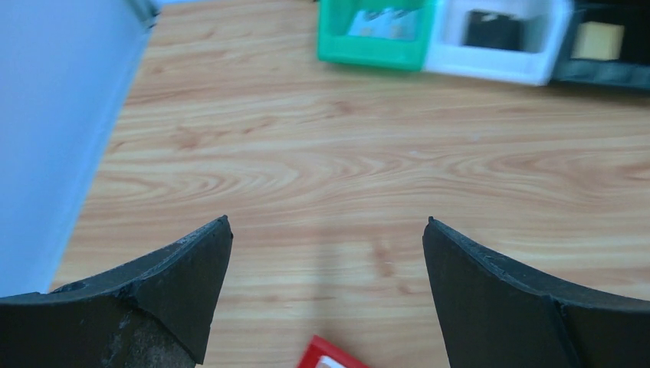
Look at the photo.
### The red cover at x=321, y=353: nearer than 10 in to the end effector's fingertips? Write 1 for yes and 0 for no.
1

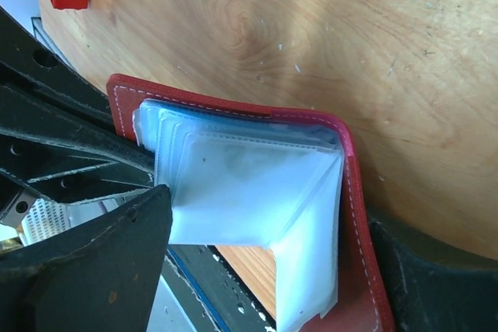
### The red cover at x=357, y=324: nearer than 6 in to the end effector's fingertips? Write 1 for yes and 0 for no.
1

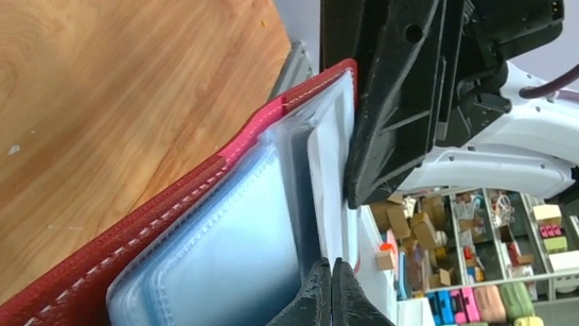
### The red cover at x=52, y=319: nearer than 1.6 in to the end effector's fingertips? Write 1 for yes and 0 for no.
0

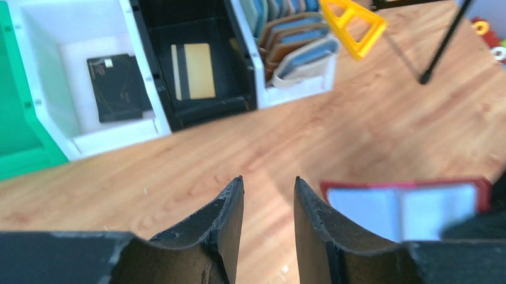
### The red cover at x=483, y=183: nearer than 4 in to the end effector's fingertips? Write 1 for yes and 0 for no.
0

